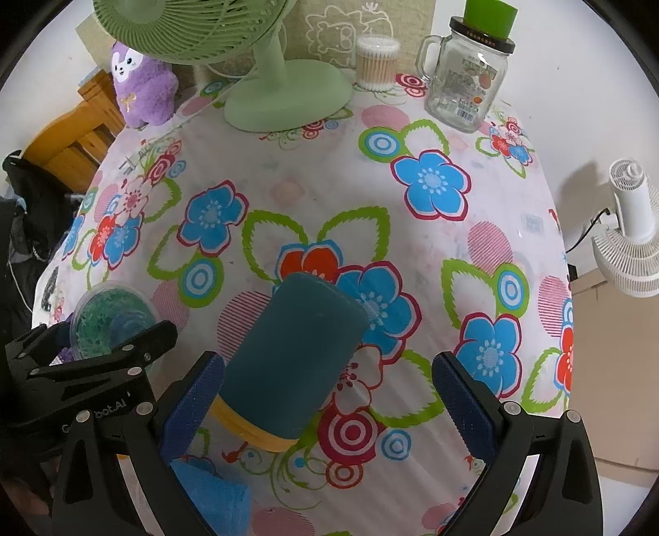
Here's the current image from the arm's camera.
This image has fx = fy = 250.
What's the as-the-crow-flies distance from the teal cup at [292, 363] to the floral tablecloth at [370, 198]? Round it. about 16 cm
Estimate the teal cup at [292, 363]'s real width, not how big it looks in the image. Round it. about 6 cm
